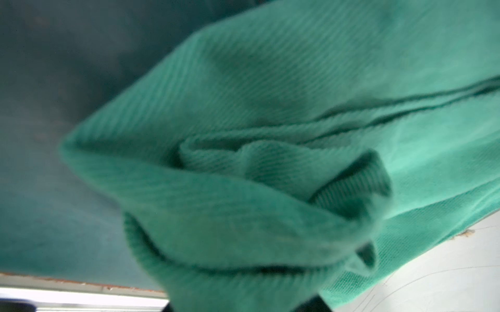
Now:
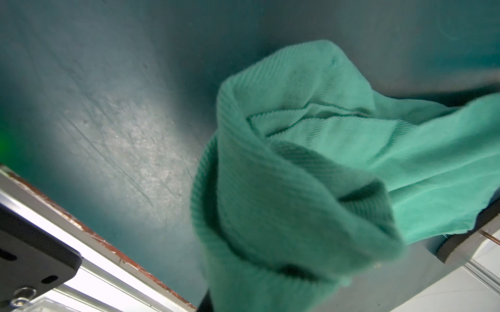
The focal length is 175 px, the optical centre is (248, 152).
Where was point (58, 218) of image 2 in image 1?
out of view
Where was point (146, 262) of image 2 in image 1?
[140, 282]
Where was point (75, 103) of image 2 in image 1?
out of view
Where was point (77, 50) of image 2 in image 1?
out of view
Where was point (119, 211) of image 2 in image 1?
[46, 240]
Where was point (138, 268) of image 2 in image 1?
[133, 289]
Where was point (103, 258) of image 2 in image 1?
[69, 294]
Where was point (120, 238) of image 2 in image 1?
[79, 270]
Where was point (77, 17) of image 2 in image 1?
out of view
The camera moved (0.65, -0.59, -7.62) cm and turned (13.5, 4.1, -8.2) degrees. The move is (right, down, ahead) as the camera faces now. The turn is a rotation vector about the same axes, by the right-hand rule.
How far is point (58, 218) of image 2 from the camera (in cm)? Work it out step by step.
Match in image 1: out of view, so can't triangulate
Estimated depth: about 12.2 cm
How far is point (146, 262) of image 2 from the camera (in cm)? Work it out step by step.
Match in image 1: (140, 282)
Lens distortion: small, but non-square pixels can throw off triangulation
Estimated depth: about 16.2 cm
